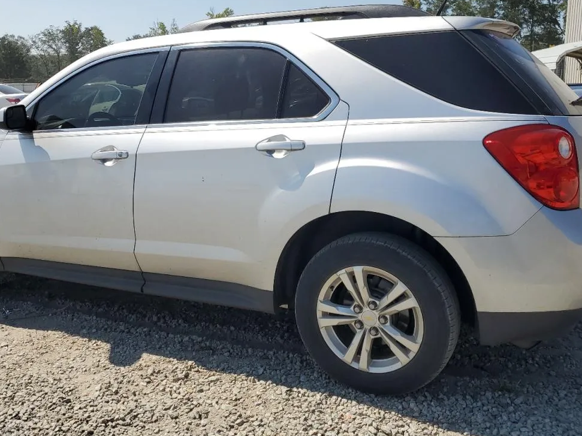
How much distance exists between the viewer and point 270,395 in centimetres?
292

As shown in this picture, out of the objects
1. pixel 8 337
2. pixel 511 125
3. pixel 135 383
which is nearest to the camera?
pixel 511 125

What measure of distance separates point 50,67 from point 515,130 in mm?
59195

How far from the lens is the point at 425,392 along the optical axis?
2935 millimetres

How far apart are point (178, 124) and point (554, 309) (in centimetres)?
210

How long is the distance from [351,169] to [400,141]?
255 mm

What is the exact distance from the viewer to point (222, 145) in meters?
3.02

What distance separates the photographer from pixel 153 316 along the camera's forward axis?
3924 millimetres

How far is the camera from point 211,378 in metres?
3.07

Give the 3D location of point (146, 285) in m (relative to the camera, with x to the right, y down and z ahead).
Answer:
(-0.86, 0.40, 3.42)

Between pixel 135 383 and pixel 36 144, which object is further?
pixel 36 144

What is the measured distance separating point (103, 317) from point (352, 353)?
1890 mm

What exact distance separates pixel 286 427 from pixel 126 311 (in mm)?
1807

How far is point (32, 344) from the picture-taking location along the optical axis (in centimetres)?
346

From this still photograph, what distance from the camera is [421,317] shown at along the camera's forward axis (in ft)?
8.77

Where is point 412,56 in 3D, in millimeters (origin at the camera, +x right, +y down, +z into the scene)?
(575, -770, 2771)

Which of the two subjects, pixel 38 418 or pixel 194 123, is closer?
pixel 38 418

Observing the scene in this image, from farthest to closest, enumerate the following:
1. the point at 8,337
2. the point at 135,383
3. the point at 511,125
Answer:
the point at 8,337 → the point at 135,383 → the point at 511,125

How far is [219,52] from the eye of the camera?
3.26 metres

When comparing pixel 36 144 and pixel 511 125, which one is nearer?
pixel 511 125

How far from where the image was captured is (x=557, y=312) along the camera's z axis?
258cm

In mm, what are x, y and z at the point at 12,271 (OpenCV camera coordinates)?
(-1885, 364, 3848)

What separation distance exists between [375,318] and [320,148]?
844mm
